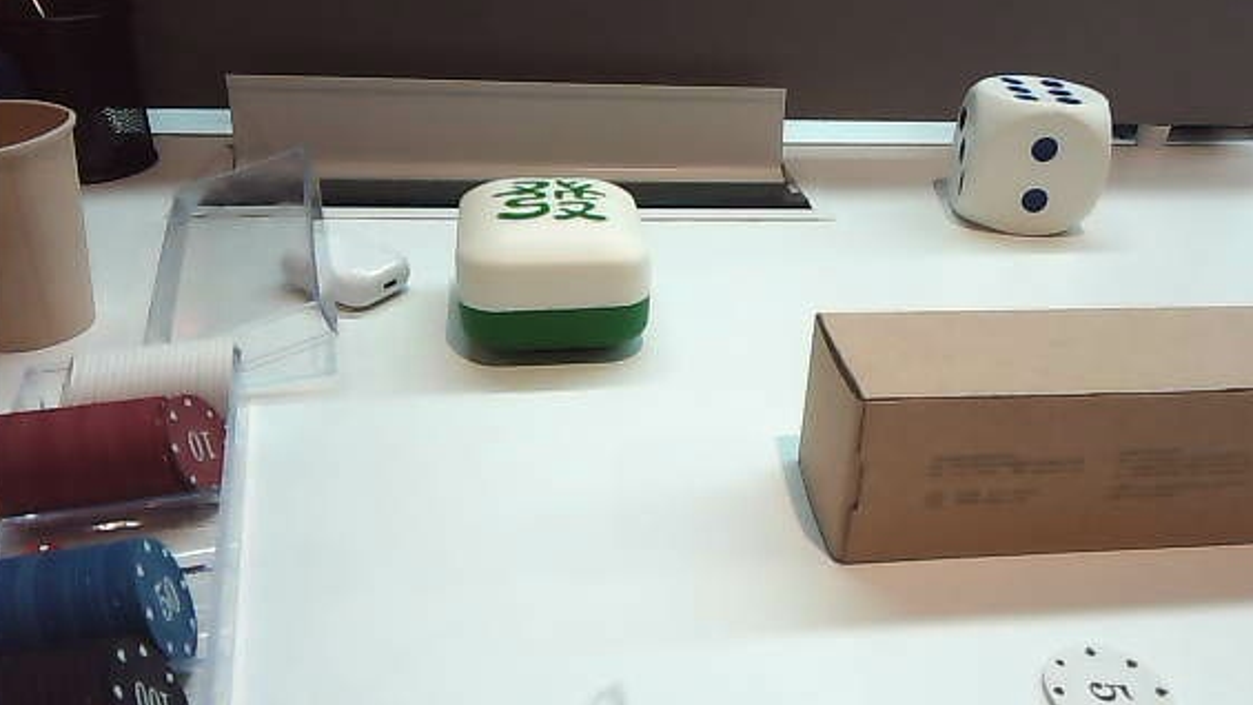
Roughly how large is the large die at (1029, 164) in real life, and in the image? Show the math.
Real size ≈ 10.1 cm
Edges: (1022, 234), (1039, 78)
Apparent size = sqrt((1039 - 1022)^2 + (234 - 78)^2) = 157 px
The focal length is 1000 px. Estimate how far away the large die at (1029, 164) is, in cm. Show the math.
Distance from the camera = focal length * real size / apparent size = 1000 * 10.1 / 157 = 64.3 cm
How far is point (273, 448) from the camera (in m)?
0.393
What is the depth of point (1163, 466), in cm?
35.3
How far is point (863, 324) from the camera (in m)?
0.368
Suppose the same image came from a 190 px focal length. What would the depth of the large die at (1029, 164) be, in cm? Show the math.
Distance from the camera = focal length * real size / apparent size = 190 * 10.1 / 157 = 12.2 cm
